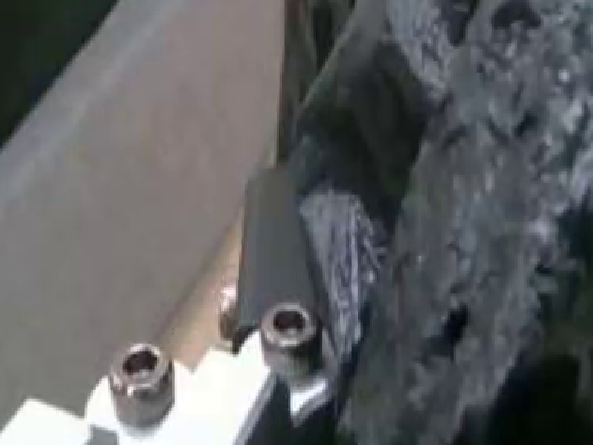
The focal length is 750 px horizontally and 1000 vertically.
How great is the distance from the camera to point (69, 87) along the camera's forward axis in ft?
1.677

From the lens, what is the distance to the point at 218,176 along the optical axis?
0.637m

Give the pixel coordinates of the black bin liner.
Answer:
(590, 14)

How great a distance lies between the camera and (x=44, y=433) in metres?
0.084

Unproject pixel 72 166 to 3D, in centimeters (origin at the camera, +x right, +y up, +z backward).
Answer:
(-15.2, 2.9, -50.6)

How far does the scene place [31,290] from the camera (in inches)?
19.43

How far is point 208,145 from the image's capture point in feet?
2.036

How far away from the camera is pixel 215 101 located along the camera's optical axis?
62.5cm

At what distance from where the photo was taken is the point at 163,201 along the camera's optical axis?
0.584 meters

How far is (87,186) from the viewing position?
518mm
